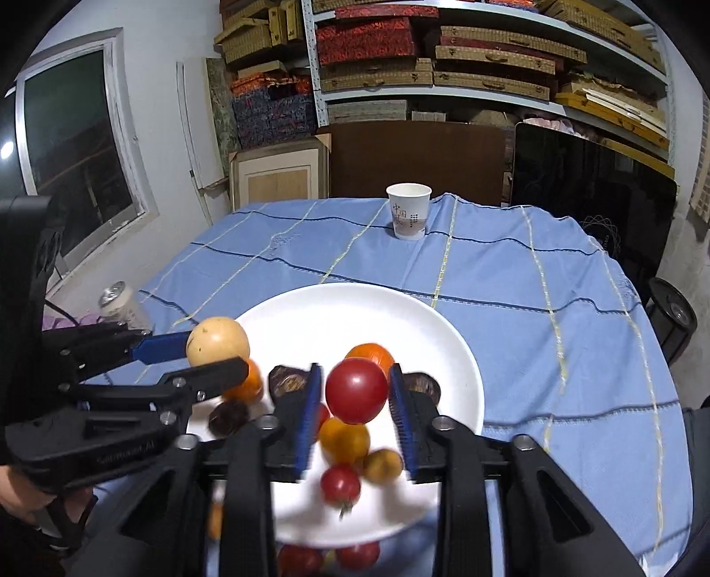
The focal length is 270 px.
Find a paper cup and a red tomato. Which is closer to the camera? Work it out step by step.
Paper cup: at (408, 199), depth ≈ 39.3 cm
Red tomato: at (356, 385), depth ≈ 11.4 cm
Compare the depths: 11.4 < 39.3
Closer: red tomato
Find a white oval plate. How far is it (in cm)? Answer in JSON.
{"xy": [301, 327], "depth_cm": 29.2}
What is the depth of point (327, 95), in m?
1.047
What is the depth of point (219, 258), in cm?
46.8
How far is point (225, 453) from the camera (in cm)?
6.5
